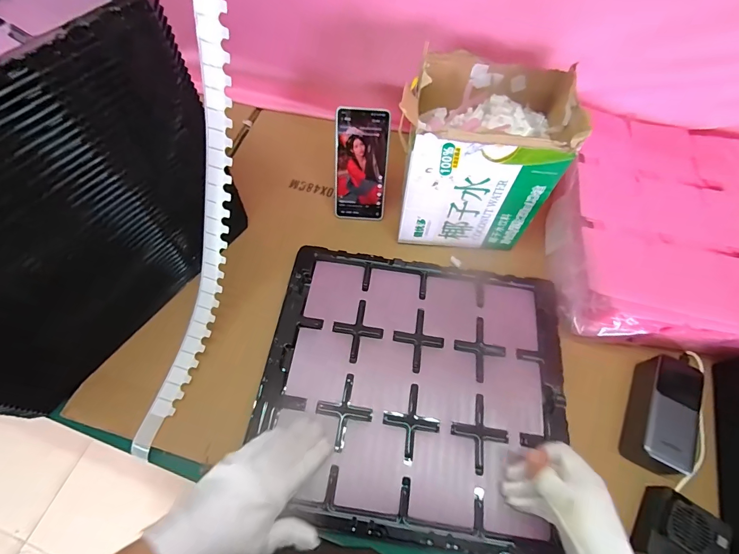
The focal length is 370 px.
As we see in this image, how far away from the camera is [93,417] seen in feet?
1.517

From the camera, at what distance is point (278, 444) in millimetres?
412

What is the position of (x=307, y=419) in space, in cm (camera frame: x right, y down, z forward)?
(-7.3, 16.9, 44.1)

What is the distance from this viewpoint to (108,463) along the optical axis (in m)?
1.054

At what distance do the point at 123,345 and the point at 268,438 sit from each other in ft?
0.800

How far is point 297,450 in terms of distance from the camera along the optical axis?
41.2 centimetres

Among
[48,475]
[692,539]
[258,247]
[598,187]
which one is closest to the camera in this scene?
[692,539]

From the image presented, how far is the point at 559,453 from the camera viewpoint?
0.388 metres

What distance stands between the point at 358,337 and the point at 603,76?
49.6 cm

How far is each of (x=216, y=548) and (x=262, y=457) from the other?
8.4 centimetres

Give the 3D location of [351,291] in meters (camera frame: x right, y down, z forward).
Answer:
(-0.025, 0.021, 0.527)

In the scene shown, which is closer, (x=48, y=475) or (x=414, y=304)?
(x=414, y=304)

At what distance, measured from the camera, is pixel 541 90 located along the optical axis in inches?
19.45

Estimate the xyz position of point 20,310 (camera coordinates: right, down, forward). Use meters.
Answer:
(-0.349, 0.034, 0.373)

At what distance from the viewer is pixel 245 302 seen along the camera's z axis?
520 mm

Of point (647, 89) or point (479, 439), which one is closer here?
point (479, 439)

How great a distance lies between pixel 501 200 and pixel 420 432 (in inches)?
12.11

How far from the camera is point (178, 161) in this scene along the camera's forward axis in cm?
44.2

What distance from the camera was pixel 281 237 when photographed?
59.7 cm

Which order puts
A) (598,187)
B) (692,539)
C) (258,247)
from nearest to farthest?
(692,539), (598,187), (258,247)

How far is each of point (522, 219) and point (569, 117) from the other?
135 mm

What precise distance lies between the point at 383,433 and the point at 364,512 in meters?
0.081

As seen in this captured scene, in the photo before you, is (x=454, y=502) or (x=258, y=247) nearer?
(x=454, y=502)
